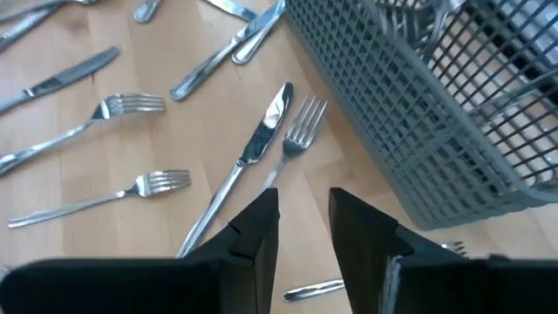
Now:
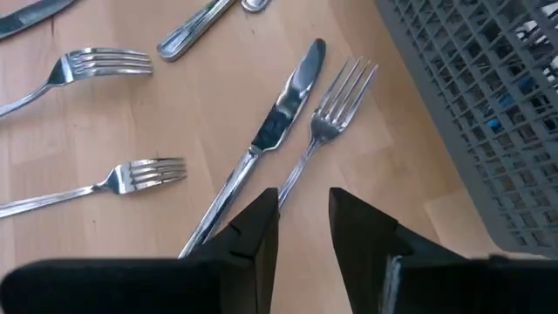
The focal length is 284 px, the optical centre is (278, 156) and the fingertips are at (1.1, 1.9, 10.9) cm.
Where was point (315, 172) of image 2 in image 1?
[286, 179]
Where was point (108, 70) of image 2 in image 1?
[134, 109]
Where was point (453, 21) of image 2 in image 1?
[367, 73]
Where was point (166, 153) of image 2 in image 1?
[176, 167]
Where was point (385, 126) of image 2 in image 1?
[337, 144]
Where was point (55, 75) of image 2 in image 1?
[96, 113]
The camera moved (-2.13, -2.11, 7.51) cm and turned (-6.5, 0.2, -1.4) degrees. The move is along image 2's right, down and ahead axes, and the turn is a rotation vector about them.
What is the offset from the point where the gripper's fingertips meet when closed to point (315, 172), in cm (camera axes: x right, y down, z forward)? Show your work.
Same point in image 1: (286, 179)
Lens distortion: small
Corrected for the turn = (286, 179) rotated by (6.5, -0.2, 1.4) degrees = (285, 147)
Shift in x = 285 - 315 = -30 px
Pixels from centre = 285 - 278 = 7 px
Depth = (focal length × move right - pixels from centre × move ahead) / shift = (284 × (-2.13) - 7 × 7.51) / (-30) = (-604.92 - 52.57) / (-30) = -657.49 / (-30) = 21.9 cm
Right of the camera = (x - centre x) × depth / focal length = (315 - 278) × 21.9 / 284 = 2.9 cm
Down from the camera = (y - centre y) × depth / focal length = (172 - 156) × 21.9 / 284 = 1.2 cm
From the fingertips = (right, down, depth) - fingertips = (2.9, 1.2, 21.9) - (1.1, 1.9, 10.9) = (1.8, -0.7, 11.0) cm
Is that point where the fingertips would close? no
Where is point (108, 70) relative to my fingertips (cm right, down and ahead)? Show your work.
Same point in image 1: (134, 109)
Lens distortion: small
Corrected for the turn = (134, 109) rotated by (6.5, -0.2, 1.4) degrees = (131, 71)
Shift in x = 131 - 108 = 23 px
Pixels from centre = 131 - 278 = -147 px
Depth = (focal length × move right - pixels from centre × move ahead) / shift = (284 × (-2.13) - (-147) × 7.51) / 23 = (-604.92 - (-1103.97)) / 23 = 499.05 / 23 = 21.7 cm
Right of the camera ≈ -13.1 cm
Down from the camera ≈ -6.7 cm
From the fingertips = (right, down, depth) - fingertips = (-13.1, -6.7, 21.7) - (1.1, 1.9, 10.9) = (-14.2, -8.6, 10.8) cm
Is that point where the fingertips would close? no
